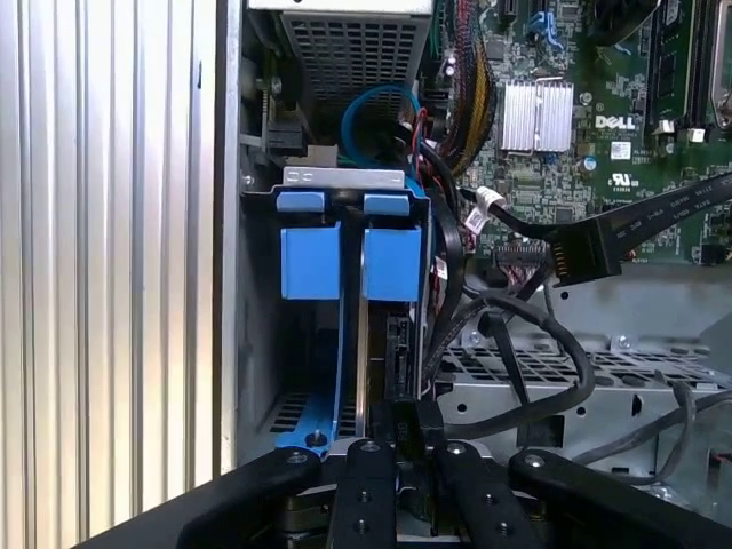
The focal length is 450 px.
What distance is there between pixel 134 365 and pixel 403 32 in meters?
0.28

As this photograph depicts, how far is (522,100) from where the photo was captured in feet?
0.94

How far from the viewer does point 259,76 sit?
176 millimetres

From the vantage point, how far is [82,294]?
1.043 ft

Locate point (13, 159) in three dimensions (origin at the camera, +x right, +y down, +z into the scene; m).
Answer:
(-0.247, -0.084, 0.312)

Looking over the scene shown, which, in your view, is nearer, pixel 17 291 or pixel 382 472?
pixel 382 472

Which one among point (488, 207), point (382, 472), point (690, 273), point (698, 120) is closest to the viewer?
point (382, 472)

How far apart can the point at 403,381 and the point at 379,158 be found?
0.12 meters

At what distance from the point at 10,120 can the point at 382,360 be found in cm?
32.1

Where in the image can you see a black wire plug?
(429,416)

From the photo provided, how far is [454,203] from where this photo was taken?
0.23 m

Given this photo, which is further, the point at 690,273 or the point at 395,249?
the point at 690,273

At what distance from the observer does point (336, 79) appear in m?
0.21

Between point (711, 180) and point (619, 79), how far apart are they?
19.0cm

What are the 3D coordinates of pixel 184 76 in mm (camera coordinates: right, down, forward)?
(-127, -141, 311)

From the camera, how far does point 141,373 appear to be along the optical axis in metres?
0.32

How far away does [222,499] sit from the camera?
9.1cm

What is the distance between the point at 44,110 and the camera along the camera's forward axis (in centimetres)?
31.1
